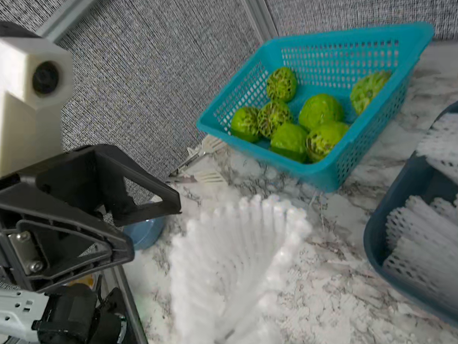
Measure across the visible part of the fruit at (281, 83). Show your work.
Actual size ≈ 6.5 cm
Edges: (267, 81), (296, 86)
Size in pixels = √((296 - 267)² + (86 - 81)²) = 29 px
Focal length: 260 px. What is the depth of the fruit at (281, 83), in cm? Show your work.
Depth = focal length × actual size / size in pixels = 260 × 6.5 / 29 = 58.3 cm
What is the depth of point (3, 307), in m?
0.38
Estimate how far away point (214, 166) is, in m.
0.65
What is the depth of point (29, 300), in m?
0.40
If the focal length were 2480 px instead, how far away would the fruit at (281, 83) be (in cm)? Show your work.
Depth = focal length × actual size / size in pixels = 2480 × 6.5 / 29 = 555.9 cm
